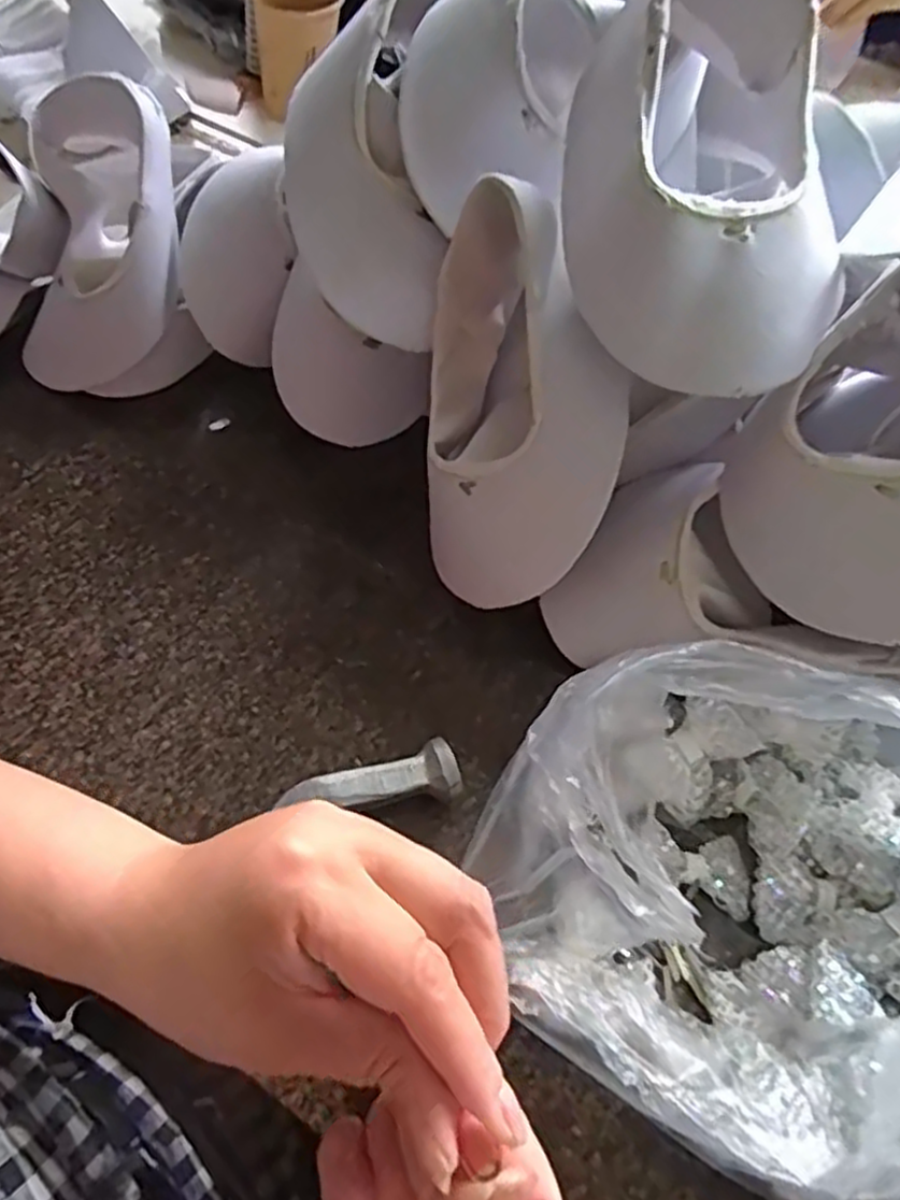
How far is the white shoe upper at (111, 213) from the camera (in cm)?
45.2
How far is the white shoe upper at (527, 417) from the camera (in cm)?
37.2
